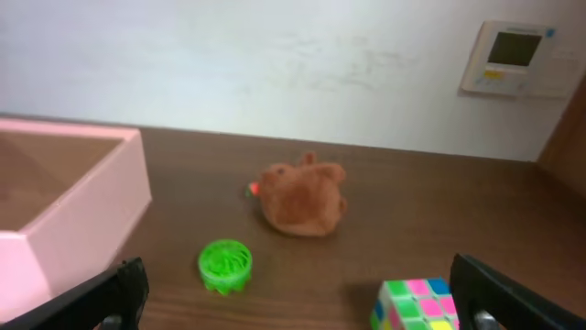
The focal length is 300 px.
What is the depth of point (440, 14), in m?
0.509
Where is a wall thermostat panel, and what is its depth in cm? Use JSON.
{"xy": [512, 58], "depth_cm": 52.9}
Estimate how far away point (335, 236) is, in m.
0.381
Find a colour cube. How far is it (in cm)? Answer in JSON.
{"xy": [417, 305], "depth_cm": 23.4}
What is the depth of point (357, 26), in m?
0.526
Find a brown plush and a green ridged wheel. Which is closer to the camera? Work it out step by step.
Brown plush: pixel (302, 198), depth ~ 34.5 cm
Green ridged wheel: pixel (224, 264), depth ~ 29.5 cm
Compare the depths: 29.5 < 34.5
Closer to the camera: green ridged wheel
